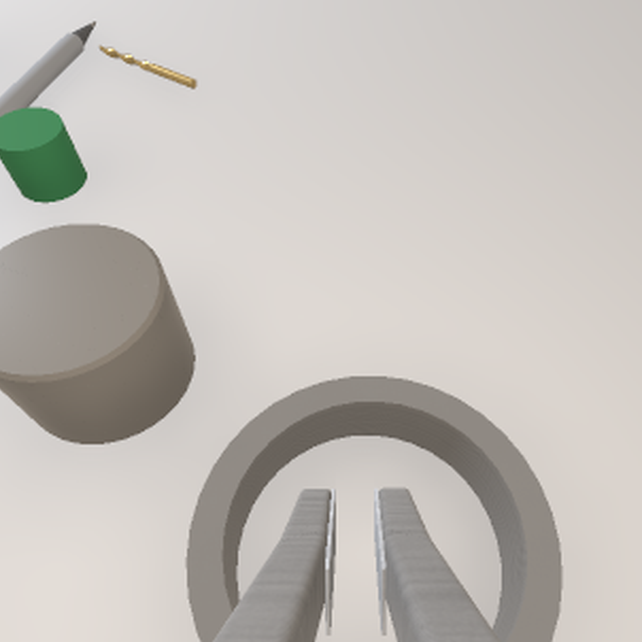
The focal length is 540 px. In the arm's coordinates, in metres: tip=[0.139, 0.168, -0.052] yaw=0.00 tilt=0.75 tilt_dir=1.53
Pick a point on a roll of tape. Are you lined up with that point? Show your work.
Roll of tape: pixel (430, 432)
Where the gripper would land if lowered straight down: (350, 554)
Gap right in the image ≈ 0.024 m
Gap up in the image ≈ 0.033 m
Image right, in the arm's axes = (cos(yaw), sin(yaw)) = (cos(0.00), sin(0.00)) = (1.000, 0.000)
Image up, in the arm's axes = (-sin(yaw), cos(yaw)) = (0.000, 1.000)
Move = gap right × image right + gap up × image up = 0.024 × (1.000, 0.000) + 0.033 × (0.000, 1.000) = (0.024, 0.033) m
New position = tip + move = (0.139, 0.168) + (0.024, 0.033) = (0.163, 0.201) m
Length of the move = √(0.024² + 0.033²) = 0.041 m
Lined up (within 0.02 m)? 0.041 ≥ 0.02, so no
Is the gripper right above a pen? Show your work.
Pen: pixel (13, 98)
Where the gripper would land if lowered straight down: (350, 554)
Gap right in the image ≈ -0.156 m
Gap up in the image ≈ 0.201 m
Image right, in the arm's axes = (cos(yaw), sin(yaw)) = (cos(0.00), sin(0.00)) = (1.000, 0.000)
Image up, in the arm's axes = (-sin(yaw), cos(yaw)) = (0.000, 1.000)
Move = gap right × image right + gap up × image up = -0.156 × (1.000, 0.000) + 0.201 × (0.000, 1.000) = (-0.156, 0.201) m
New position = tip + move = (0.139, 0.168) + (-0.156, 0.201) = (-0.017, 0.369) m
Length of the move = √((-0.156)² + 0.201²) = 0.254 m
Lined up (within 0.02 m)? 0.254 ≥ 0.02, so no
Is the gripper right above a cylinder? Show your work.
Cylinder: pixel (77, 332)
Where the gripper would land if lowered straight down: (350, 554)
Gap right in the image ≈ -0.073 m
Gap up in the image ≈ 0.047 m
Image right, in the arm's axes = (cos(yaw), sin(yaw)) = (cos(0.00), sin(0.00)) = (1.000, 0.000)
Image up, in the arm's axes = (-sin(yaw), cos(yaw)) = (0.000, 1.000)
Move = gap right × image right + gap up × image up = -0.073 × (1.000, 0.000) + 0.047 × (0.000, 1.000) = (-0.073, 0.047) m
New position = tip + move = (0.139, 0.168) + (-0.073, 0.047) = (0.066, 0.215) m
Length of the move = √((-0.073)² + 0.047²) = 0.087 m
Lined up (within 0.02 m)? 0.087 ≥ 0.02, so no
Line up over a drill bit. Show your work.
Drill bit: pixel (154, 69)
Where the gripper would land if lowered straight down: (350, 554)
Gap right in the image ≈ -0.101 m
Gap up in the image ≈ 0.238 m
Image right, in the arm's axes = (cos(yaw), sin(yaw)) = (cos(0.00), sin(0.00)) = (1.000, 0.000)
Image up, in the arm's axes = (-sin(yaw), cos(yaw)) = (0.000, 1.000)
Move = gap right × image right + gap up × image up = -0.101 × (1.000, 0.000) + 0.238 × (0.000, 1.000) = (-0.101, 0.238) m
New position = tip + move = (0.139, 0.168) + (-0.101, 0.238) = (0.038, 0.406) m
Length of the move = √((-0.101)² + 0.238²) = 0.259 m
Lined up already (within 0.02 m)? 0.259 ≥ 0.02, so no
